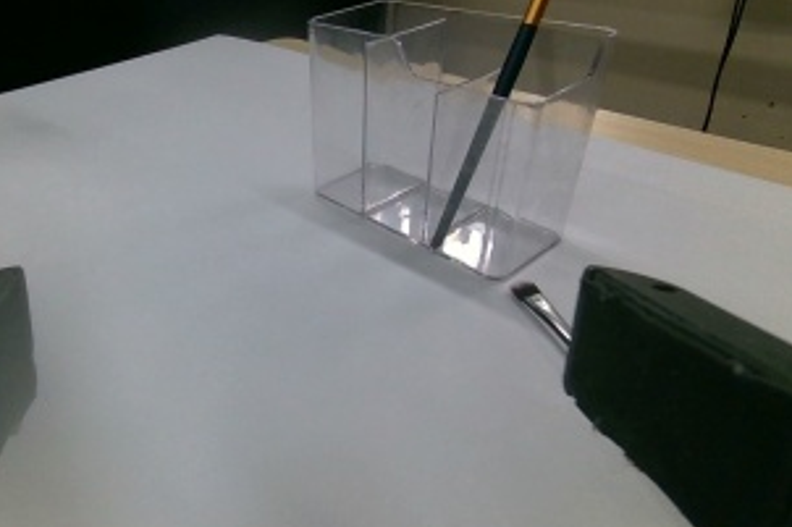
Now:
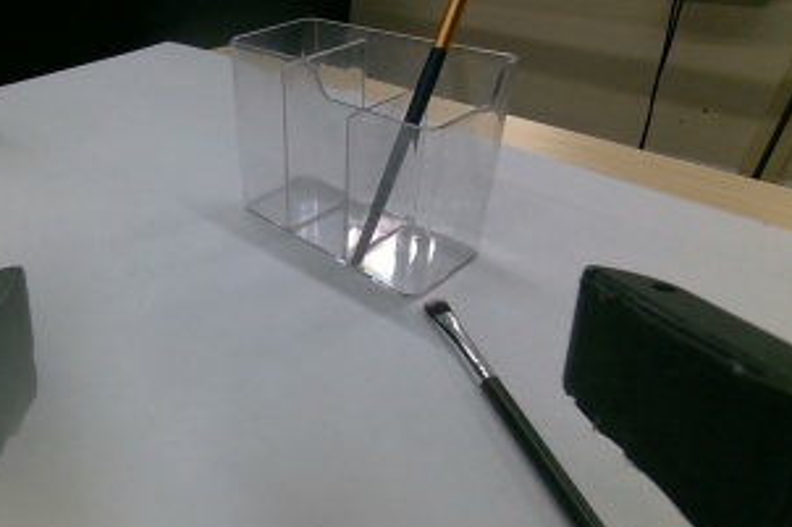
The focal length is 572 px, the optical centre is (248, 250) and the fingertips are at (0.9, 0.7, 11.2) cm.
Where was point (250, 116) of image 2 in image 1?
[326, 98]
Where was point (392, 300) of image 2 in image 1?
[476, 282]
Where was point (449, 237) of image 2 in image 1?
[531, 221]
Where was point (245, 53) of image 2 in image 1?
[323, 34]
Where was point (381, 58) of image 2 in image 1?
[461, 40]
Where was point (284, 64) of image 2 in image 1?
[366, 43]
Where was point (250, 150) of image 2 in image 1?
[323, 134]
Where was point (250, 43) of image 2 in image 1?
[328, 23]
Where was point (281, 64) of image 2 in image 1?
[363, 43]
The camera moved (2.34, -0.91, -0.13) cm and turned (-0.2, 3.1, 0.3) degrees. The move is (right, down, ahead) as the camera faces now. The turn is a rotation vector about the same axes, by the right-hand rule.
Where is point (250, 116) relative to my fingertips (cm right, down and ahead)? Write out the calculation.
Same point in image 1: (326, 98)
Lens distortion: small
Corrected for the turn = (326, 98) rotated by (0.2, -3.1, -0.3) degrees = (294, 96)
Disparity in x = 294 - 250 = 44 px
Pixels from centre = 294 - 248 = 46 px
Depth = (focal length · move right - pixels from centre · move ahead) / disparity = (572 · 2.34 - 46 · (-0.13)) / 44 = (1338.48 - (-5.98)) / 44 = 1344.46 / 44 = 30.6 cm
Right of the camera = (x - centre x) · depth / focal length = (250 - 248) · 30.6 / 572 = 0.1 cm
Down from the camera = (y - centre y) · depth / focal length = (116 - 250) · 30.6 / 572 = -7.2 cm
From the fingertips = (right, down, depth) - fingertips = (0.1, -7.2, 30.6) - (0.9, 0.7, 11.2) = (-0.8, -7.9, 19.4) cm
Between the fingers? no
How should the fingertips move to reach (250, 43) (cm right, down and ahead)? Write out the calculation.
Same point in image 1: (328, 23)
Lens distortion: small
Corrected for the turn = (328, 23) rotated by (0.2, -3.1, -0.3) degrees = (296, 22)
Disparity in x = 296 - 250 = 46 px
Pixels from centre = 296 - 248 = 48 px
Depth = (focal length · move right - pixels from centre · move ahead) / disparity = (572 · 2.34 - 48 · (-0.13)) / 46 = (1338.48 - (-6.24)) / 46 = 1344.72 / 46 = 29.2 cm
Right of the camera = (x - centre x) · depth / focal length = (250 - 248) · 29.2 / 572 = 0.1 cm
Down from the camera = (y - centre y) · depth / focal length = (43 - 250) · 29.2 / 572 = -10.6 cm
From the fingertips = (right, down, depth) - fingertips = (0.1, -10.6, 29.2) - (0.9, 0.7, 11.2) = (-0.8, -11.3, 18.0) cm
Between the fingers? no
